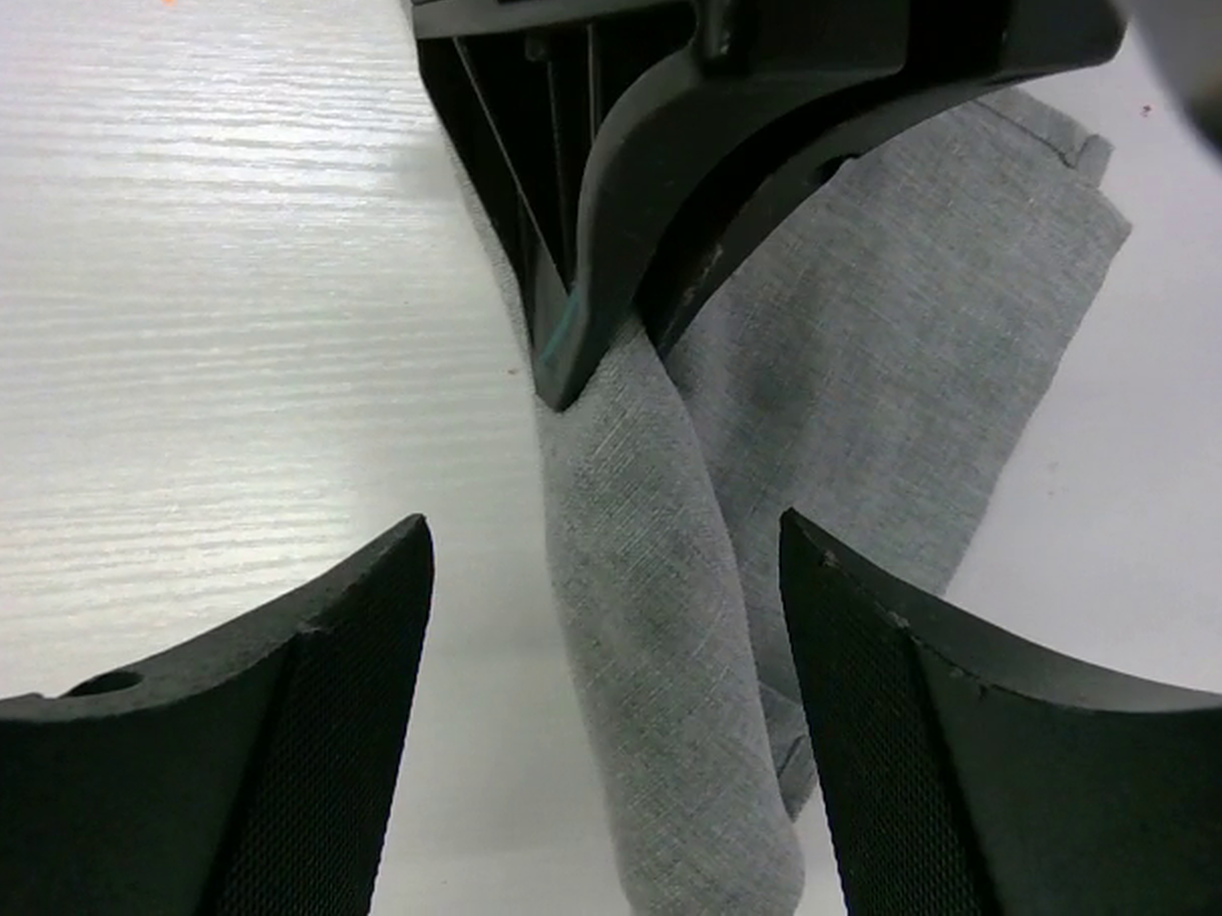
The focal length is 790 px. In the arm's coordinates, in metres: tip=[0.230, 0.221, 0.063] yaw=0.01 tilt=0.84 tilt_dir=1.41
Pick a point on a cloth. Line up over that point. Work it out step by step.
Cloth: pixel (860, 381)
Going straight down, the gripper lands at: (589, 532)
Error right in the picture ≈ 0.080 m
Error up in the picture ≈ 0.032 m
Picture right, in the arm's axes = (cos(yaw), sin(yaw)) = (cos(0.01), sin(0.01)) = (1.000, 0.010)
Picture up, in the arm's axes = (-sin(yaw), cos(yaw)) = (-0.010, 1.000)
Move = error right × picture right + error up × picture up = 0.080 × (1.000, 0.010) + 0.032 × (-0.010, 1.000) = (0.080, 0.033) m
Target = tip + move = (0.230, 0.221) + (0.080, 0.033) = (0.310, 0.254) m
Length of the move = √(0.080² + 0.033²) = 0.087 m
Lined up already (within 0.02 m)? 0.087 ≥ 0.02, so no
